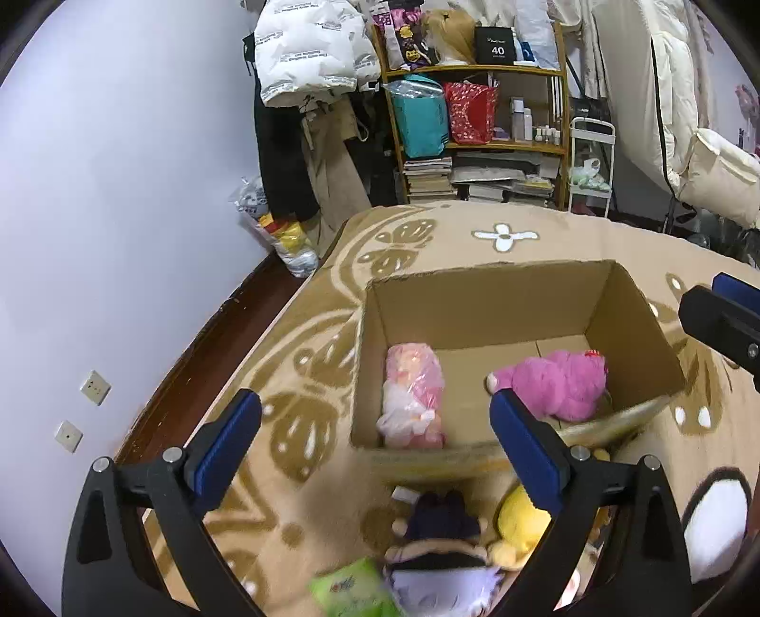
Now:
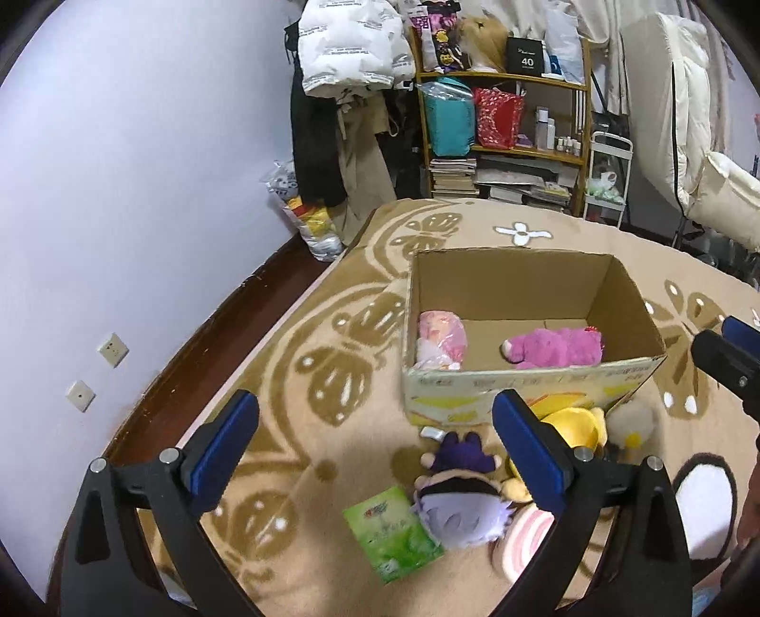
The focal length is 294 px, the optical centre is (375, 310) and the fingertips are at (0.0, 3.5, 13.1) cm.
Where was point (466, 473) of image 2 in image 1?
[444, 543]
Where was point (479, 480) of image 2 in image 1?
[460, 552]
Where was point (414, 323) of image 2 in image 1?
[379, 364]
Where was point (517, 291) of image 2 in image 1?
[500, 314]
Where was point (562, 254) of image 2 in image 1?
[553, 266]
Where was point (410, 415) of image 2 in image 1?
[378, 475]
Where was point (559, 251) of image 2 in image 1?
[550, 263]
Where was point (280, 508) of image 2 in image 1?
[250, 570]
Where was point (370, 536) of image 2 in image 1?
[339, 610]
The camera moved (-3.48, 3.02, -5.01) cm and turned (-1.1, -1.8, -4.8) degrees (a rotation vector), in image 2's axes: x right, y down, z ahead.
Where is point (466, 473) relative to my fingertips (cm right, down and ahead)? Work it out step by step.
Same point in image 1: (444, 543)
Lens distortion: too large to triangulate
Depth ≈ 20.2 cm
Right of the camera ≈ 7.3 cm
Down from the camera ≈ 13.1 cm
Offset = (right, down, depth) - fingertips = (7.3, 13.1, 20.2) - (0.0, 3.5, 13.1) = (7.3, 9.6, 7.1) cm
Between the fingers? no
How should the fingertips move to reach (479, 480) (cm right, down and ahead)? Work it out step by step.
Same point in image 1: (460, 552)
Lens distortion: too large to triangulate
Depth ≈ 19.2 cm
Right of the camera ≈ 8.2 cm
Down from the camera ≈ 13.4 cm
Offset = (right, down, depth) - fingertips = (8.2, 13.4, 19.2) - (0.0, 3.5, 13.1) = (8.2, 9.9, 6.1) cm
Between the fingers? no
